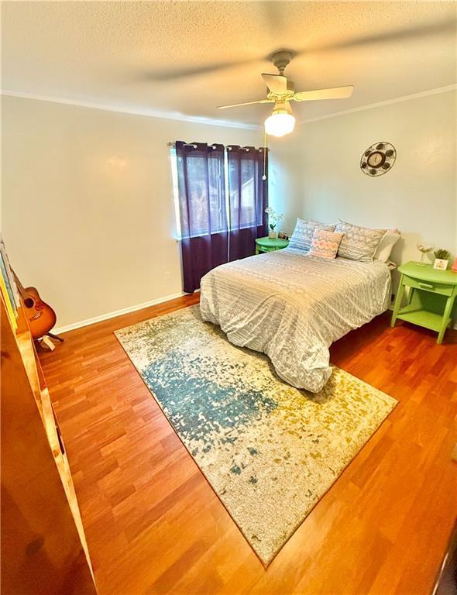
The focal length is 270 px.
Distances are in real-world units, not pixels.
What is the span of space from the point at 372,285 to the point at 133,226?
9.04 feet

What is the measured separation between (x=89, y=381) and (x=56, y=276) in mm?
1298

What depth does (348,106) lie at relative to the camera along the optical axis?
3029 mm

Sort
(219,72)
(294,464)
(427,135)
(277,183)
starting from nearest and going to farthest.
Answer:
1. (294,464)
2. (219,72)
3. (427,135)
4. (277,183)

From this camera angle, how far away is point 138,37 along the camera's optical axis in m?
1.46

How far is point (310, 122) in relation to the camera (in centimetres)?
359

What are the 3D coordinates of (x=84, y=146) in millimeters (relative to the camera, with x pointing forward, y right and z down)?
(2742, -1476, -1539)

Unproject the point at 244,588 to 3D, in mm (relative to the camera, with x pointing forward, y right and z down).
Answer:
(1103, 65, 1195)

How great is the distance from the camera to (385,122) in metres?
2.93

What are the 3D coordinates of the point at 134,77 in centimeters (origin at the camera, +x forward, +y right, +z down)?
(202, -71, -165)

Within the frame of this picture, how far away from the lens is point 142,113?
2.99 metres

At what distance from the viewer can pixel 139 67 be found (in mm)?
1841

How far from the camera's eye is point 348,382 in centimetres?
216

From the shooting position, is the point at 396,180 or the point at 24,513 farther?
the point at 396,180

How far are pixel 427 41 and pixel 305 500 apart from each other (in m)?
2.70

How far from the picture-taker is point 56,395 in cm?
211

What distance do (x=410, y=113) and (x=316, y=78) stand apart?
133 cm

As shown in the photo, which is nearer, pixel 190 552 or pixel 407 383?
pixel 190 552

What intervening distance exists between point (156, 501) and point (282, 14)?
2.52 metres

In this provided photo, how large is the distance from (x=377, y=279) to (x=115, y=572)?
292 centimetres

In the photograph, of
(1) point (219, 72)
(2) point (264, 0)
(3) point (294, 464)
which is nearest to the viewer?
(2) point (264, 0)

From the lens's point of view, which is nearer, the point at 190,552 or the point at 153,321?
the point at 190,552

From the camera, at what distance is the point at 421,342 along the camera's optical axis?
267 cm
